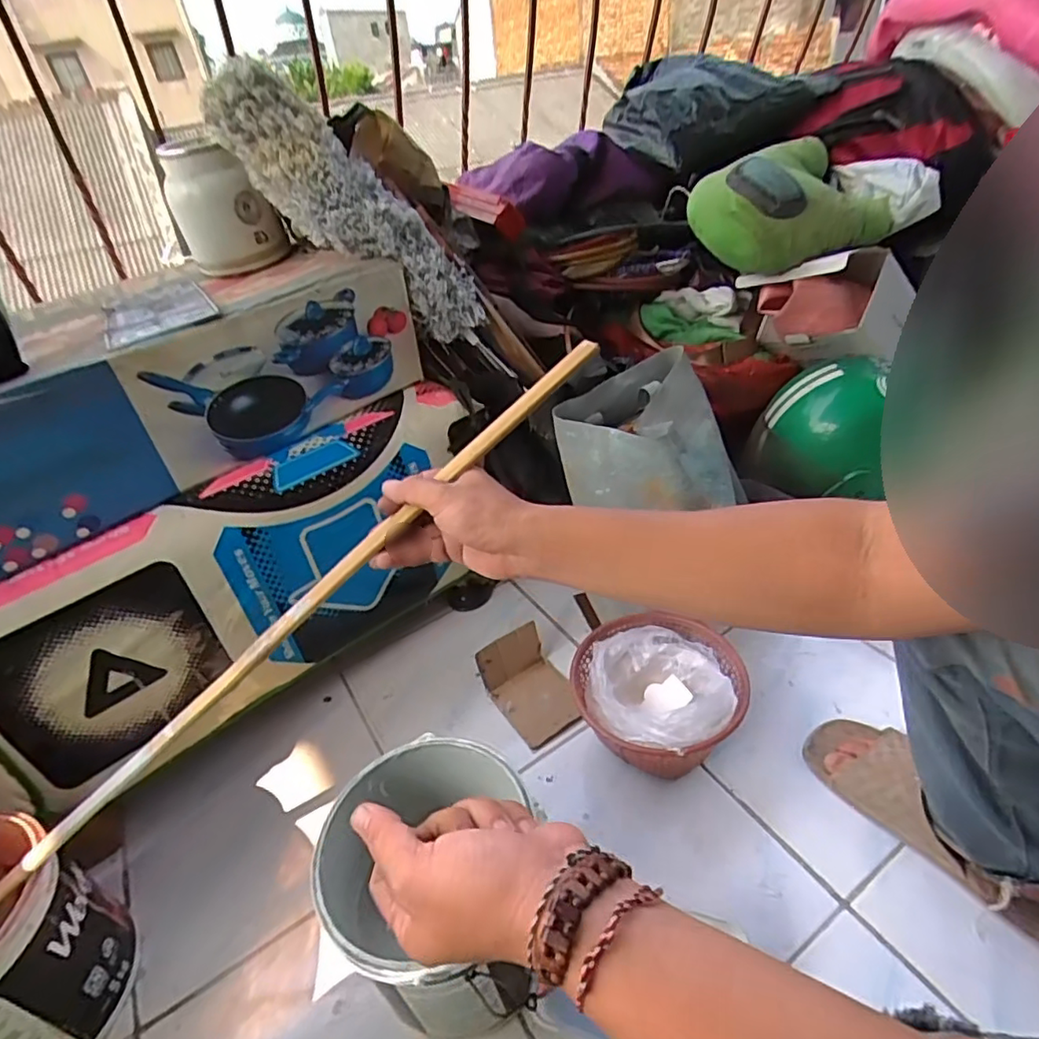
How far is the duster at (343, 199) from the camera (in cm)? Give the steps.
Endpoints: (214, 74), (470, 336)
True span ~ 44.7 cm
Span in pixels = sqrt((470 - 214)**2 + (336 - 74)**2) = 366 px
Focal length ~ 600 px
Distance from the camera = focal length * true span / span in pixels = 600 * 44.7 / 366 = 73.3 cm
